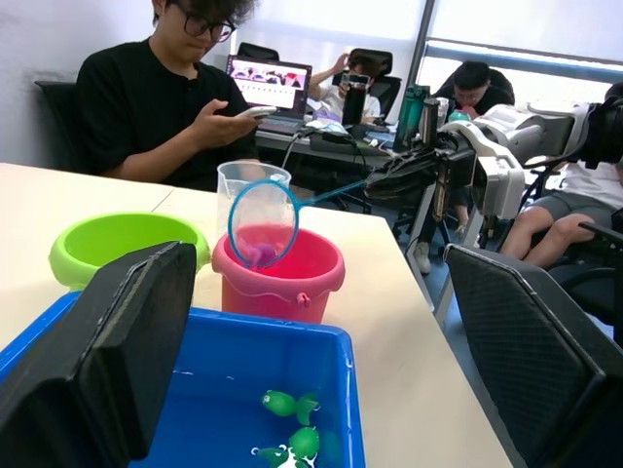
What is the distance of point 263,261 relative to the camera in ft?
1.125

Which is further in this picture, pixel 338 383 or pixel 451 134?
pixel 451 134

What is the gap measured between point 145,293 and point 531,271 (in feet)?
0.233

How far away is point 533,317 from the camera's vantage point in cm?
6.5

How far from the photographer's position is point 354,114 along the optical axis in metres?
1.416

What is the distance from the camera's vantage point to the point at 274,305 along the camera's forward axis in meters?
0.292

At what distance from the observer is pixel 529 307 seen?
0.066m

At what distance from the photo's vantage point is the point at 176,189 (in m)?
0.709

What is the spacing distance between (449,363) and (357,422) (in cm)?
21.4

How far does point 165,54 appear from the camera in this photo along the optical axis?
90.9 centimetres

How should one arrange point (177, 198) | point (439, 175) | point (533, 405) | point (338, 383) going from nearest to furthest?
1. point (533, 405)
2. point (338, 383)
3. point (439, 175)
4. point (177, 198)

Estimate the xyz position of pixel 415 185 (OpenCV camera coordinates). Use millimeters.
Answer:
(98, -43, 351)

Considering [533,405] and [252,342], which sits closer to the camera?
[533,405]

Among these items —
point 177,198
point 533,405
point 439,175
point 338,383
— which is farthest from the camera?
point 177,198

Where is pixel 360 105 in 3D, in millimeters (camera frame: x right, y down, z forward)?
(193, -468, 1410)

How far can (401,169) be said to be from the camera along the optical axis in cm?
34.6

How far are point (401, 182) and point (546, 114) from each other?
169 millimetres

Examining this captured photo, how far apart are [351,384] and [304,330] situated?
5.3cm

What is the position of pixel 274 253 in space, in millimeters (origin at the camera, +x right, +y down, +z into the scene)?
(-30, 18, 347)

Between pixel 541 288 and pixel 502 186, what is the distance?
0.828 feet

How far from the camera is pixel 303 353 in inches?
10.31

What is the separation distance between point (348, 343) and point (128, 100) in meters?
0.860

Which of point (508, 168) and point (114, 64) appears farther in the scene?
point (114, 64)
